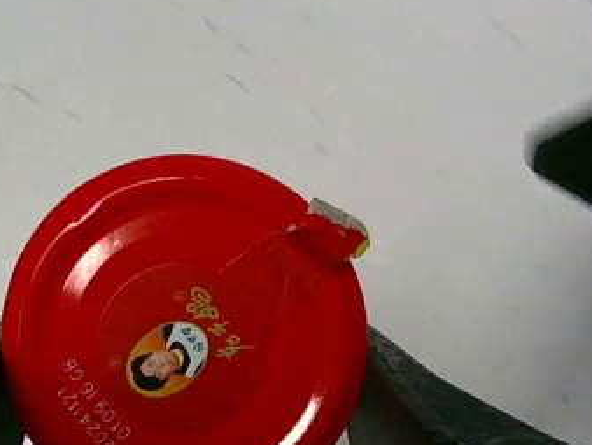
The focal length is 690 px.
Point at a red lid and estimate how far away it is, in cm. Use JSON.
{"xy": [184, 337], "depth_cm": 11.6}
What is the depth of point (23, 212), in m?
0.42
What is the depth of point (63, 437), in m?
0.12
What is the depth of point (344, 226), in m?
0.12
